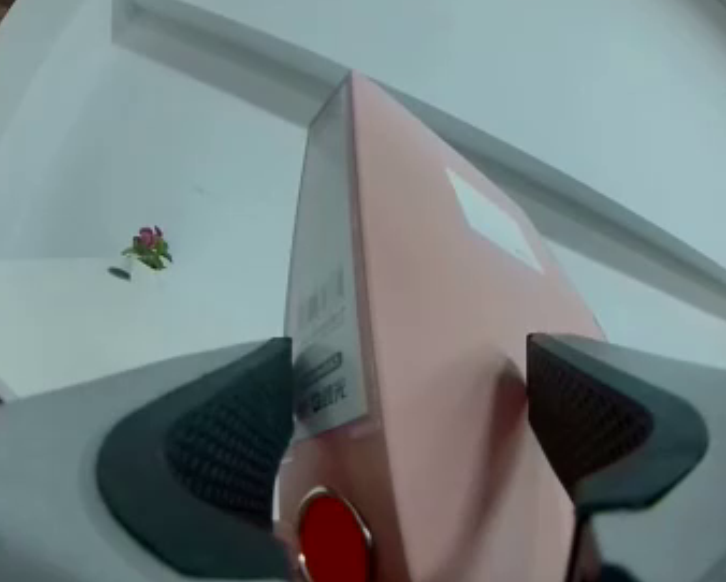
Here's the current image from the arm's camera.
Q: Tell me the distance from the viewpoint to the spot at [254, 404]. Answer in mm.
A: 80 millimeters
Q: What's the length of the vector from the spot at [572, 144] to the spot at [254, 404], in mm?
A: 1030 millimeters
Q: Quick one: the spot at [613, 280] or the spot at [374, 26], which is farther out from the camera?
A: the spot at [613, 280]
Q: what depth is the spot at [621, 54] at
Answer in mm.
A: 726 millimeters
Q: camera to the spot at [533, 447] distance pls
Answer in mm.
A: 95 millimeters
